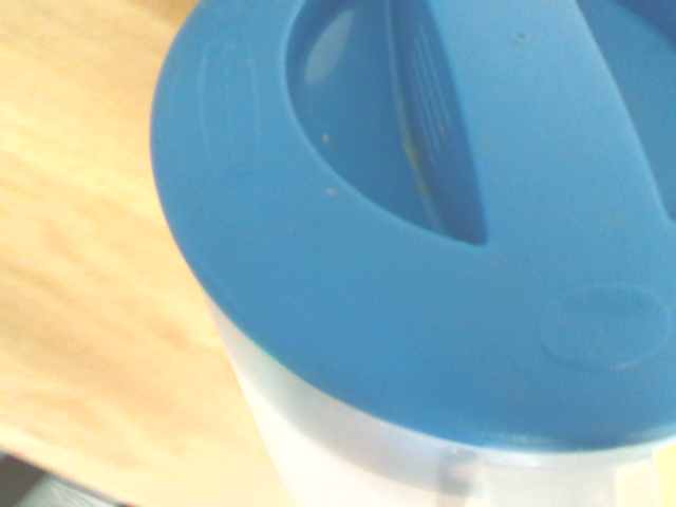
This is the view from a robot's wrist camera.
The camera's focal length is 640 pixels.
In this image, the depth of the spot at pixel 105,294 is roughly 38 centimetres.
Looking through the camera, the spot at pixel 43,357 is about 38 centimetres away.
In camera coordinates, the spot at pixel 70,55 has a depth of 37 centimetres.
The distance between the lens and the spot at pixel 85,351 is 38 centimetres.
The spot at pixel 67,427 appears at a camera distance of 38 centimetres.
